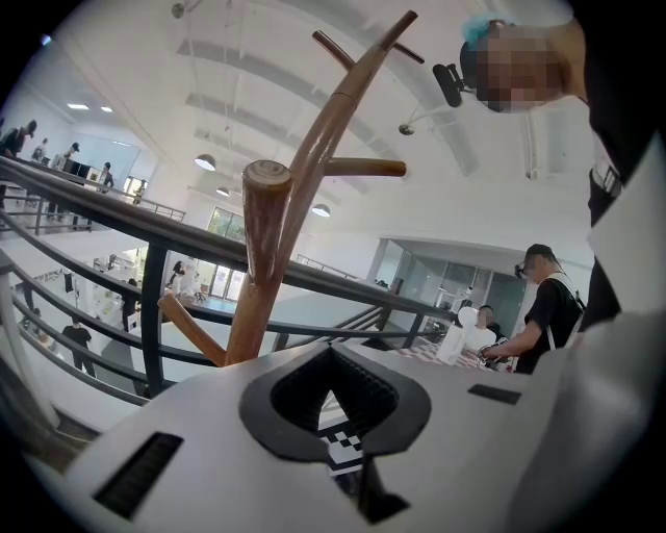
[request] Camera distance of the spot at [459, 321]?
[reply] Its depth is about 76.2 cm.
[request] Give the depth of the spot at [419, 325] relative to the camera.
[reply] I'd say 102.4 cm.
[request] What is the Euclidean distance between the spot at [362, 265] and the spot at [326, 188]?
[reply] My estimate is 281.4 cm.
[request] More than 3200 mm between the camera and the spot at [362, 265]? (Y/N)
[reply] Y.
